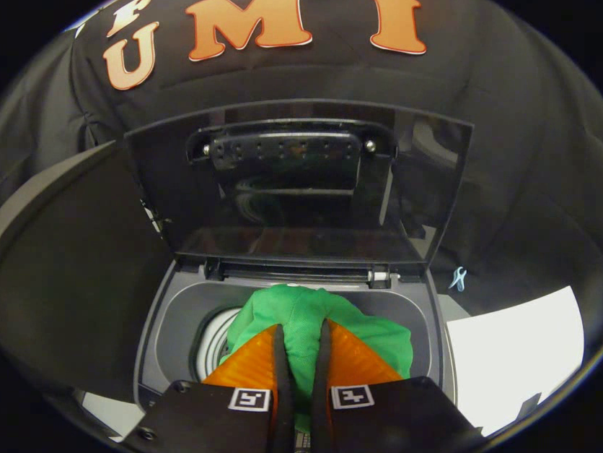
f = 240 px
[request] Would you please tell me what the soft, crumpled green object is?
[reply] It is a piece of green cloth.
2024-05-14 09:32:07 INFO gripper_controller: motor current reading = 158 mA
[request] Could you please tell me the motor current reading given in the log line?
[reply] 158 mA
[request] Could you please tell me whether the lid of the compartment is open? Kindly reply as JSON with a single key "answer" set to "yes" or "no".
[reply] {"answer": "yes"}
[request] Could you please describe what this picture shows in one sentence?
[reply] A gripper with orange fingers holds a green cloth over an open grey compartment with a raised dark lid, in front of a black fabric backdrop with orange letters.
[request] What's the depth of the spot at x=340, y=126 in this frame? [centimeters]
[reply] 18.4 cm
